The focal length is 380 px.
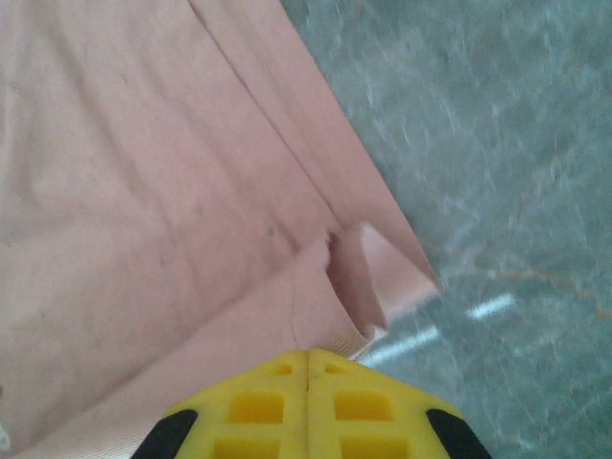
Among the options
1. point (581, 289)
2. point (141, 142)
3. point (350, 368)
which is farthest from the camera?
point (141, 142)

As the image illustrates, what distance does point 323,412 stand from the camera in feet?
0.20

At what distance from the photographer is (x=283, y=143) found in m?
0.21

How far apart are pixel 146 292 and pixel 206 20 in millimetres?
162

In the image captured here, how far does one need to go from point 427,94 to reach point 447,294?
10.7 cm

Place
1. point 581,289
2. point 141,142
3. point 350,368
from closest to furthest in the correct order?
point 350,368
point 581,289
point 141,142

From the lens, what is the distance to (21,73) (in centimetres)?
22.5

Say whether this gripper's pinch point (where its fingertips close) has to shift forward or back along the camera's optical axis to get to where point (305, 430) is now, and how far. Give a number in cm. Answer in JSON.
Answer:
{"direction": "back", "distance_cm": 3.6}

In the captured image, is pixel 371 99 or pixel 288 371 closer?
pixel 288 371

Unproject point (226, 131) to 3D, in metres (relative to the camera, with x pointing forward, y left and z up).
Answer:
(0.210, 0.047, 0.053)

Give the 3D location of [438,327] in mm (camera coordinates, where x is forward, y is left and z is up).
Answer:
(206, -71, -56)

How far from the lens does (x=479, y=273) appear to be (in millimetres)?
199

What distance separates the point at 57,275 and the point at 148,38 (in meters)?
0.16

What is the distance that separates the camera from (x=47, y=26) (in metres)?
0.22

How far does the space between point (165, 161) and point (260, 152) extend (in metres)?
0.06

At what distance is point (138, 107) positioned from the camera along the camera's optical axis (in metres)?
0.22

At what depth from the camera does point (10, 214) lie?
237mm

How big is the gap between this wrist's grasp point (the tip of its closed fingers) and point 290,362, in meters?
0.01

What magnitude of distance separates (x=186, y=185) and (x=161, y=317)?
0.276ft

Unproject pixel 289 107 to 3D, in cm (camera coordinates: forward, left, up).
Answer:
(20.4, 1.1, 6.5)

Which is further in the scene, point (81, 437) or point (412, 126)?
point (81, 437)

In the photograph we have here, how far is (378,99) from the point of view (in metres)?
0.20

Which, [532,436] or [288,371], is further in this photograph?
[532,436]

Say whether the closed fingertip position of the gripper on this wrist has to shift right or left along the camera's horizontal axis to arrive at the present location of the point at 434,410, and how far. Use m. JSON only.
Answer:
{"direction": "right", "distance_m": 0.021}

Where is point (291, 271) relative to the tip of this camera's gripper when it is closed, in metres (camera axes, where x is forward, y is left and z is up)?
(0.106, 0.010, 0.011)

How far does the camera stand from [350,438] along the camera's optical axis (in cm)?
5.7

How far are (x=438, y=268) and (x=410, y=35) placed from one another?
0.400 ft
